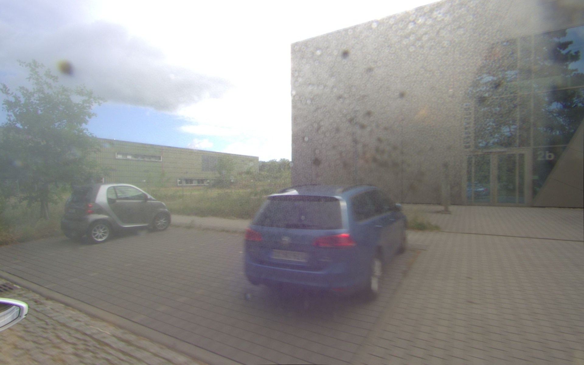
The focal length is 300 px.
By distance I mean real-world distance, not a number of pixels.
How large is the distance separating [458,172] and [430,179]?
50.4 inches

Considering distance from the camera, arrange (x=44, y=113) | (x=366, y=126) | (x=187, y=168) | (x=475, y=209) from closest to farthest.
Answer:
(x=44, y=113) < (x=475, y=209) < (x=366, y=126) < (x=187, y=168)

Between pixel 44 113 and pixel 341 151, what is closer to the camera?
pixel 44 113

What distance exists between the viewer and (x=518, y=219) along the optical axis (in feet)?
33.3

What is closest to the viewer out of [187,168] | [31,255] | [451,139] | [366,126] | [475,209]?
[31,255]

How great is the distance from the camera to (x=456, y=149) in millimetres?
14735

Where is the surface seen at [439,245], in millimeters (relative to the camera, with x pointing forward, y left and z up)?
(6673, -3293, -1238)

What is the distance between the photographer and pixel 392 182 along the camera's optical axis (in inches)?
643

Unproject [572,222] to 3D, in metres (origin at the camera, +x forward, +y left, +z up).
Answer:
(9.39, -8.81, -1.04)

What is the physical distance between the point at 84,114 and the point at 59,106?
77 cm

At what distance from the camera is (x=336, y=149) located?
1796cm

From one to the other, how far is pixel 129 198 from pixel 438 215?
11.0 metres

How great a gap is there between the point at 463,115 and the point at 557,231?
318 inches

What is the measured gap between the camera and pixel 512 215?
1092 cm

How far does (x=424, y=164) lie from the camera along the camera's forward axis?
15.5m

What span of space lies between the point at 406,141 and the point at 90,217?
47.1 ft

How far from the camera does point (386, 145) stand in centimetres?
1646

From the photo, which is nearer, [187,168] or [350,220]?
[350,220]

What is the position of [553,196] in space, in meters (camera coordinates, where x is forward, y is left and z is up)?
(12.86, -11.25, -0.34)

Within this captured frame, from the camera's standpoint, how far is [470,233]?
8.03 metres

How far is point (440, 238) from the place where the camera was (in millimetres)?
7507

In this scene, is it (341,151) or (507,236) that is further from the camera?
(341,151)

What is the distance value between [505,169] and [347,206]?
1368 cm
